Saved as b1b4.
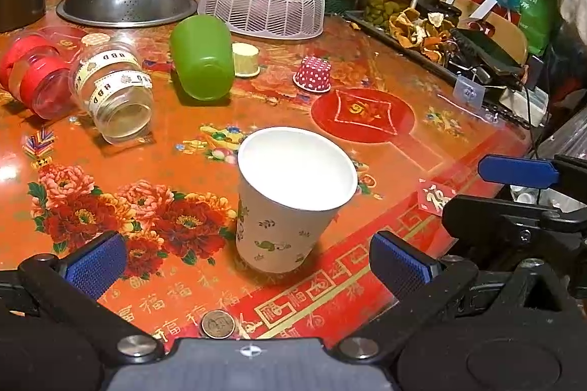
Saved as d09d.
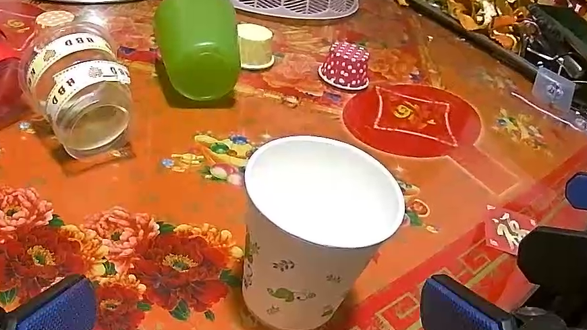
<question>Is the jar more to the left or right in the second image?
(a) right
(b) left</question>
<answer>b</answer>
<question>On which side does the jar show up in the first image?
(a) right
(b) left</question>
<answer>b</answer>
